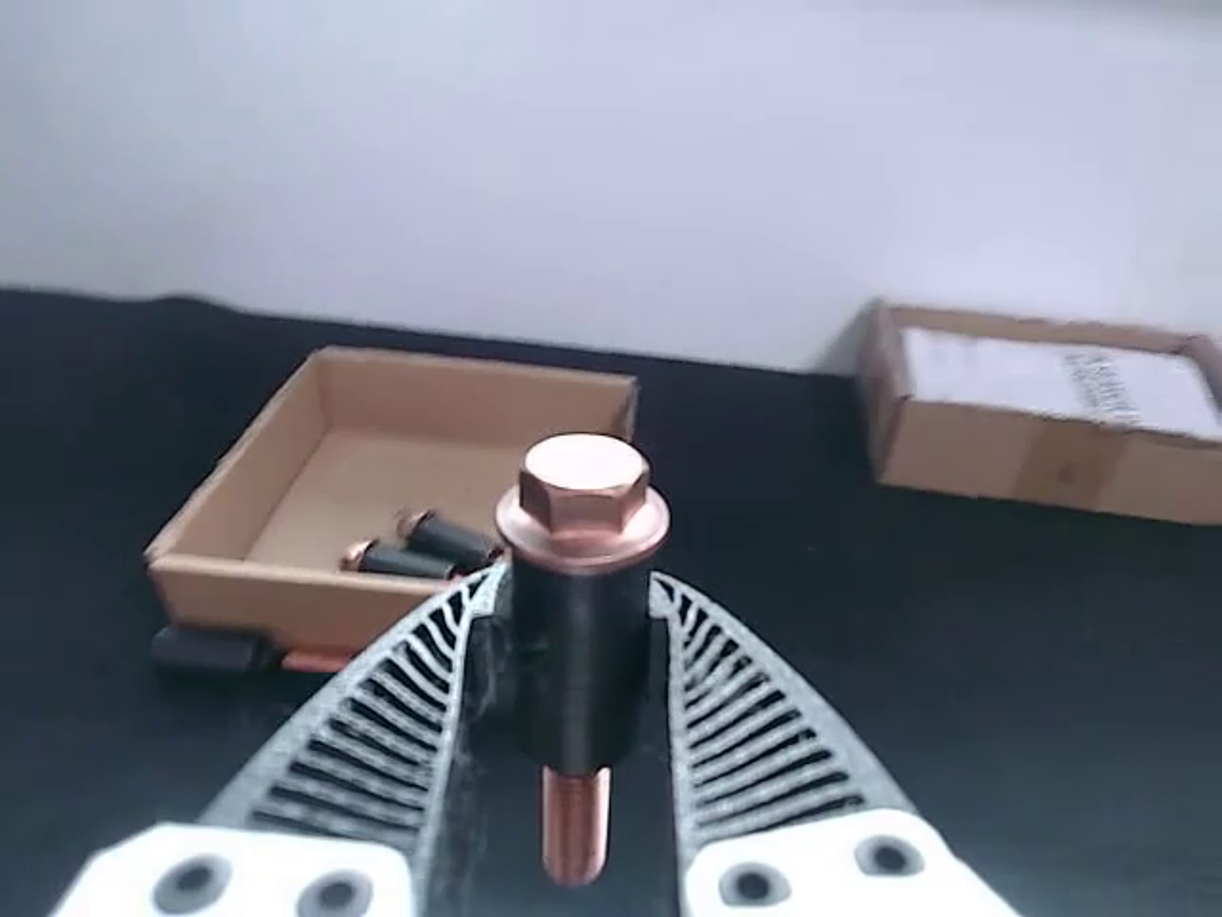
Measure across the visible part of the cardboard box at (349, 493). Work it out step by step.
Real span ≈ 17.9 cm
Endpoints: (189, 623), (510, 365)
Apparent span = √((510 - 189)² + (623 - 365)²) = 412 px
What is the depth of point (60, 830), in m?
0.258
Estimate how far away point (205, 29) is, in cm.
44.9
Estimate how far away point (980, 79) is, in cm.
43.3
